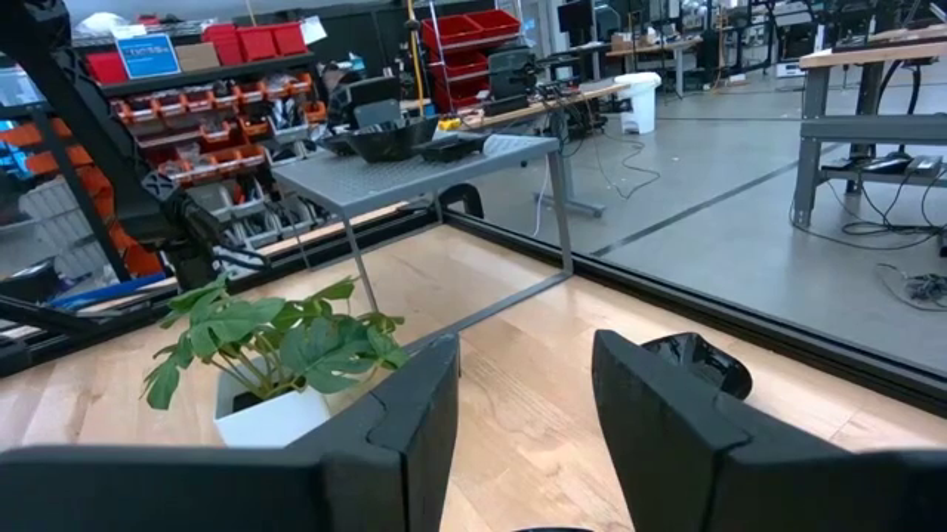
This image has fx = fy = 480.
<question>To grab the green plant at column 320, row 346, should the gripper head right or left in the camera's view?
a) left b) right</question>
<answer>a</answer>
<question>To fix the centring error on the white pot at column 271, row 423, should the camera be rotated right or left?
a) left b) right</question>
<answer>a</answer>
